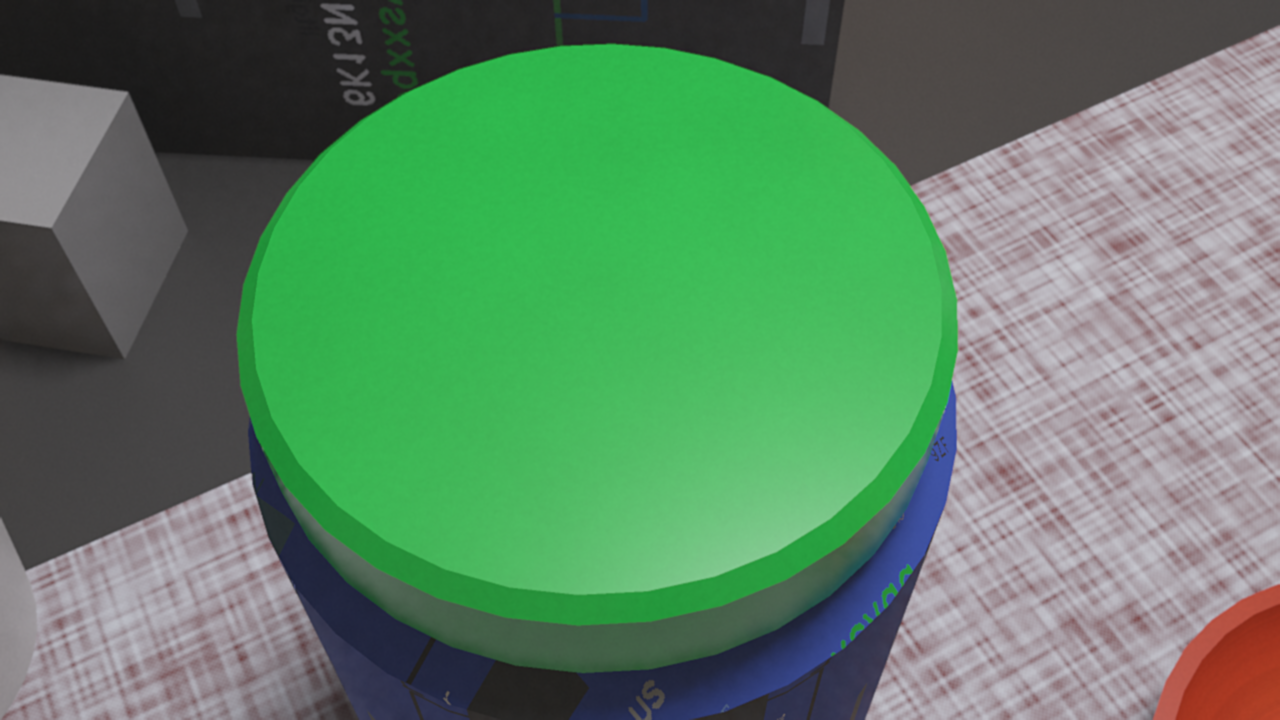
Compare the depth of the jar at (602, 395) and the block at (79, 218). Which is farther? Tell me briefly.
Looks like the block.

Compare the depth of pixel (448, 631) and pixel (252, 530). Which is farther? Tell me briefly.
Looks like pixel (252, 530).

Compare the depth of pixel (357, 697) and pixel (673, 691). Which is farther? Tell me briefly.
Looks like pixel (357, 697).

